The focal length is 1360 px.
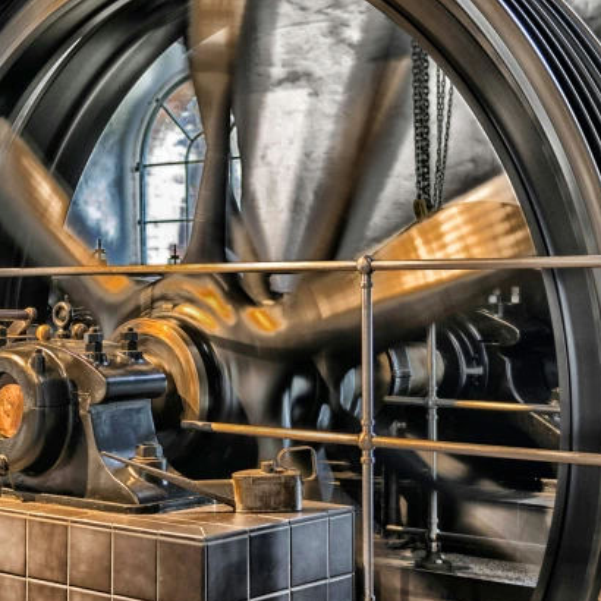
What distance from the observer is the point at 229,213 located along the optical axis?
4.11 metres

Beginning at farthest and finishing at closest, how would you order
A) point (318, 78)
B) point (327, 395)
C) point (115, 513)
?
point (318, 78) → point (327, 395) → point (115, 513)

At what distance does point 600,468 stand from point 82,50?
7.15ft

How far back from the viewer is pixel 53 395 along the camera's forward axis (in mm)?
2577

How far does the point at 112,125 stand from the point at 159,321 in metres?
4.87

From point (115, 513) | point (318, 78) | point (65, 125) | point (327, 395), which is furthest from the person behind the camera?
point (318, 78)

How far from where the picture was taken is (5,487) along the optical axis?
273cm

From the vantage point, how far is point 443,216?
3.02m

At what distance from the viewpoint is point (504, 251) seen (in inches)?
120

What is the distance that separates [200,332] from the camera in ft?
11.2

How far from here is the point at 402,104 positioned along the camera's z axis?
16.4 ft

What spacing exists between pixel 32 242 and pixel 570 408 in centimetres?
193

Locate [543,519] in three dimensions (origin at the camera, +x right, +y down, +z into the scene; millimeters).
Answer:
(705, 637, 4000)

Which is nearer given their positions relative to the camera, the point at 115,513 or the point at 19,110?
the point at 115,513

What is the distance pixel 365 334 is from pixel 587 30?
93cm

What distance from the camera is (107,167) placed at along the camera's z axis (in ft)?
26.1

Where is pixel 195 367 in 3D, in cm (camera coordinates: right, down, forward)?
(-26, 16, 333)

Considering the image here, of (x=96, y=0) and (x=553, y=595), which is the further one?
(x=96, y=0)

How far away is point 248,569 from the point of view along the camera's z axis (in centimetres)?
229

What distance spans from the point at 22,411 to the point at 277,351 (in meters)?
0.88

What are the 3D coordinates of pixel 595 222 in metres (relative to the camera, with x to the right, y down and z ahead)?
(0.53, -0.14, 2.47)

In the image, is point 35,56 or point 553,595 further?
point 35,56

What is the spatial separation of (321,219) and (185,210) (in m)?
4.56
